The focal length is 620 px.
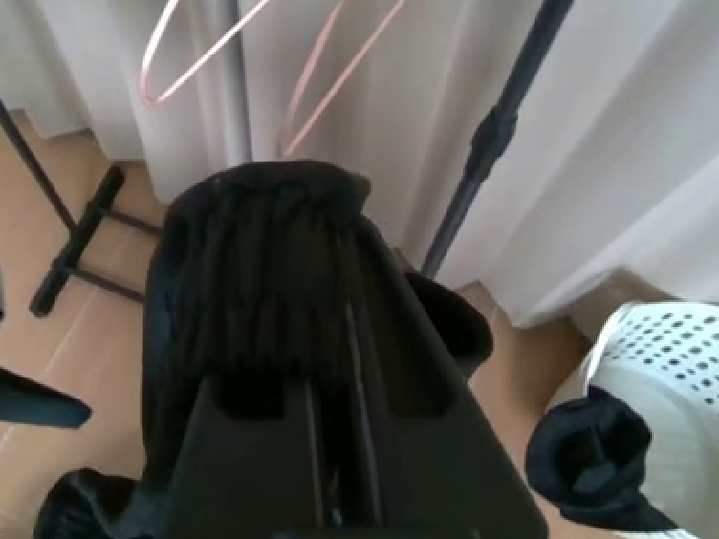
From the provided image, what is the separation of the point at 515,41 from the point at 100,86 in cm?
84.1

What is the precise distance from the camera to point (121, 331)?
133.0 cm

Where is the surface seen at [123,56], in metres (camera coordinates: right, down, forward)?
(-0.390, -0.355, 0.975)

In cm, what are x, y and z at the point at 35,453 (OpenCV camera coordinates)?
(-66.6, 38.3, 120.2)

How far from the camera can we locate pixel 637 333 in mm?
1207

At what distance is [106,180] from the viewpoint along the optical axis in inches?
57.22

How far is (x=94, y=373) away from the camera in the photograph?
1285 mm

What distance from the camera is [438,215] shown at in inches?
45.93

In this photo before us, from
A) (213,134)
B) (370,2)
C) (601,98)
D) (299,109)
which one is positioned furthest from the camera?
(213,134)

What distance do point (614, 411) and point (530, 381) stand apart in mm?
369

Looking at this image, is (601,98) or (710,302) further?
(710,302)

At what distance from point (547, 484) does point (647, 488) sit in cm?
33.7

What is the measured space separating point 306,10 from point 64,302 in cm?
89.7

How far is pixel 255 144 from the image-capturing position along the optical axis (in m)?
1.075

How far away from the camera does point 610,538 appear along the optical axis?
127.3 centimetres

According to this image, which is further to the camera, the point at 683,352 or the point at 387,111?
the point at 683,352

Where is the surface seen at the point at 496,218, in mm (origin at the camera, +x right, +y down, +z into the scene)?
(232, -89, 1121)

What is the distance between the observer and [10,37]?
1.164 m

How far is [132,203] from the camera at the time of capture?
4.790ft

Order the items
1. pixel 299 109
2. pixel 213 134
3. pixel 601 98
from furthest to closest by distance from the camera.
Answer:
pixel 213 134 > pixel 299 109 > pixel 601 98

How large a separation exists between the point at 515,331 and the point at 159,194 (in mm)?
858

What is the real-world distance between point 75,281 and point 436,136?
883 millimetres

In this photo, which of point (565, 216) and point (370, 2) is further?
point (565, 216)
